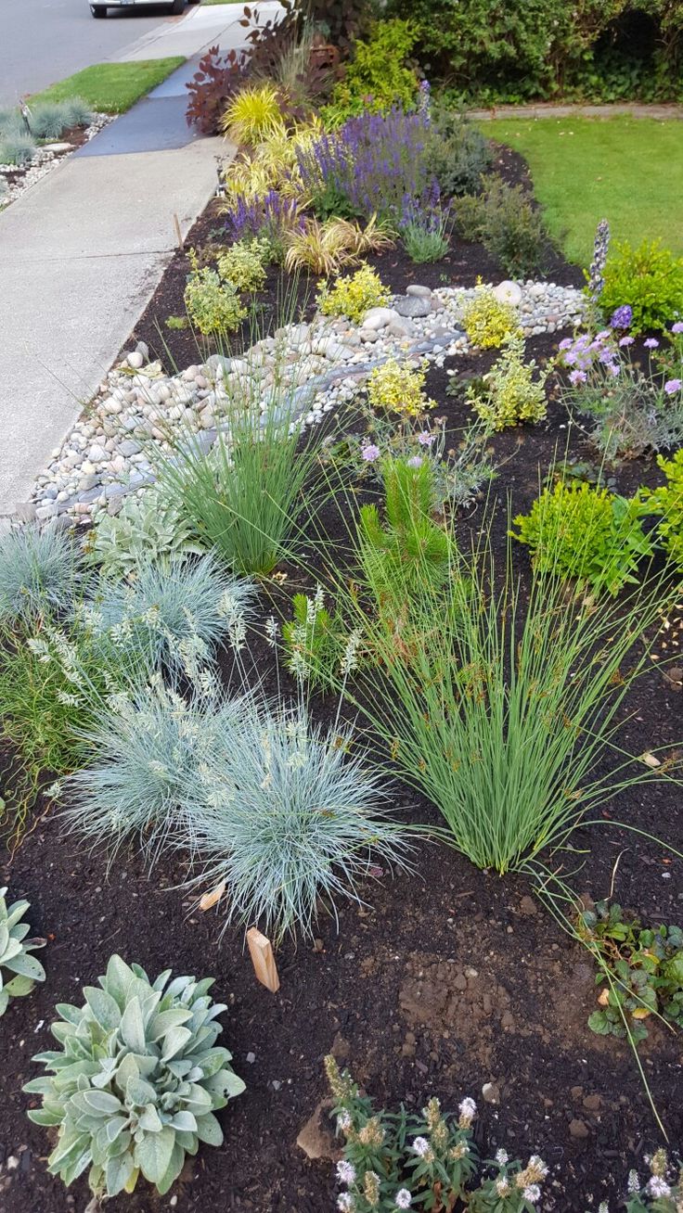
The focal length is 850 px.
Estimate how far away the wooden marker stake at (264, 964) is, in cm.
199.8
